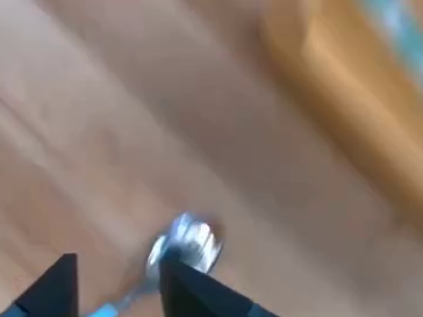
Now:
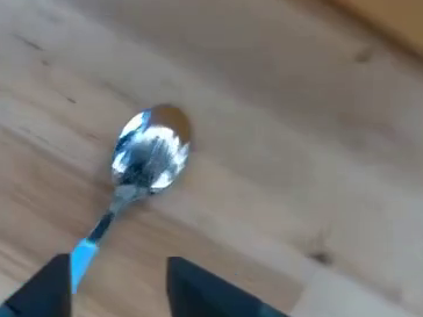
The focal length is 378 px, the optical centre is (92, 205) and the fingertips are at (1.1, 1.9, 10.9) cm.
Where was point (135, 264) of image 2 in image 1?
out of view
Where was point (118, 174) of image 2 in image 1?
[152, 263]
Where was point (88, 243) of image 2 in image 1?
[111, 307]
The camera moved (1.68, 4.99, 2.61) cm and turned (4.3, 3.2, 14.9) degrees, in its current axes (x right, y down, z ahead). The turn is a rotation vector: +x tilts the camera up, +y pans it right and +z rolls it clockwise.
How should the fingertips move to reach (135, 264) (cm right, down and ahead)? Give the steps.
Same point in image 1: out of view, so can't triangulate
Depth by eye ≈ 17.5 cm
Right of the camera = (x − centre x) × depth / focal length = (135 − 92) × 17.5 / 378 = 2.0 cm
Down from the camera = (y − centre y) × depth / focal length = (264 − 205) × 17.5 / 378 = 2.7 cm
Offset = (right, down, depth) − fingertips = (2.0, 2.7, 17.5) − (1.1, 1.9, 10.9) = (0.9, 0.8, 6.6) cm
Would closing now pinch that exact spot? no
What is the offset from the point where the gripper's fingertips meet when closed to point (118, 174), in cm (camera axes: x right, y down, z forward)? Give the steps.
Same point in image 1: (152, 263)
Lens distortion: small
Without the rotation = (152, 263) rotated by (-4.3, -3.2, -14.9) degrees = (148, 277)
Parallax in y = 277 − 174 = 103 px
Pixels from centre = 277 − 205 = 72 px
Depth = (focal length × move down − pixels from centre × move ahead) / parallax = (378 × 4.99 − 72 × 2.61) / 103 = (1886.22 − 187.92) / 103 = 1698.3 / 103 = 16.5 cm
Right of the camera = (x − centre x) × depth / focal length = (118 − 92) × 16.5 / 378 = 1.1 cm
Down from the camera = (y − centre y) × depth / focal length = (174 − 205) × 16.5 / 378 = -1.4 cm
Offset = (right, down, depth) − fingertips = (1.1, -1.4, 16.5) − (1.1, 1.9, 10.9) = (0.0, -3.3, 5.6) cm
Would closing now pinch that exact spot? no
